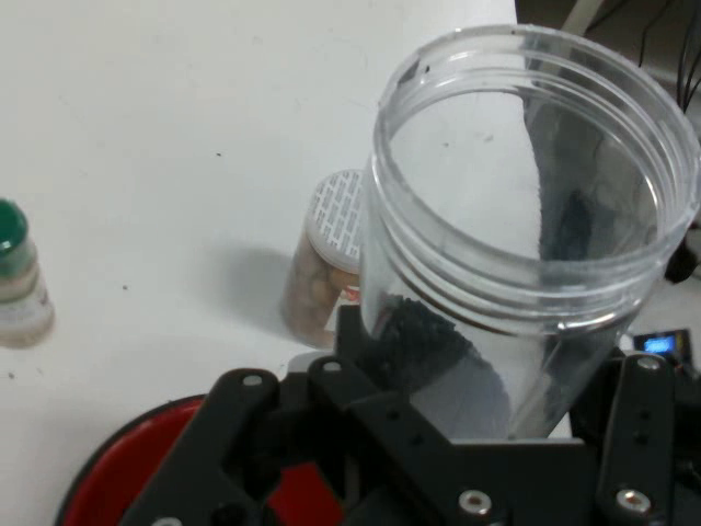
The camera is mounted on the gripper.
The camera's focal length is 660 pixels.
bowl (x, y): 122,459
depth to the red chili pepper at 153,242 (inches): Can't see any red chili pepper
